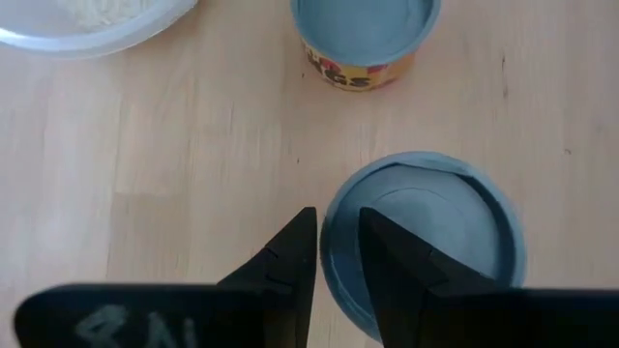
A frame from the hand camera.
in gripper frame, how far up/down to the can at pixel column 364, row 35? Up 65 millimeters
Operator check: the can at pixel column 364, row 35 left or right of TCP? Right
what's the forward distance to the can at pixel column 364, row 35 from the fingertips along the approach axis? 59 millimeters
